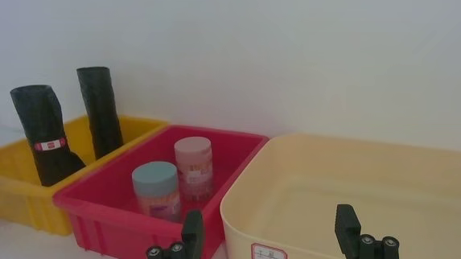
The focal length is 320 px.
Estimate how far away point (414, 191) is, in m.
0.45
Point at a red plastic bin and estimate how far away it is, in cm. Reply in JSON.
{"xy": [109, 225], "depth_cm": 32.2}
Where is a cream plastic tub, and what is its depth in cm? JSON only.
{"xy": [446, 202], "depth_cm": 43.2}
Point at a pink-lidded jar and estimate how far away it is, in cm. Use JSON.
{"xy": [194, 154], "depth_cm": 41.1}
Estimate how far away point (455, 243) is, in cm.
36.8
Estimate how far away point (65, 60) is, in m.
0.57
